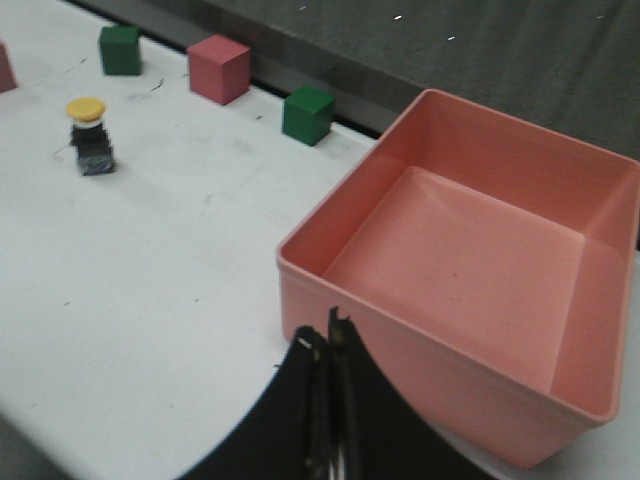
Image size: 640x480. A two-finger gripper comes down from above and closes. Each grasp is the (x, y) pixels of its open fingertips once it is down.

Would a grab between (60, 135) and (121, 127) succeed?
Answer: Yes

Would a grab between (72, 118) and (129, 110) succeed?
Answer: No

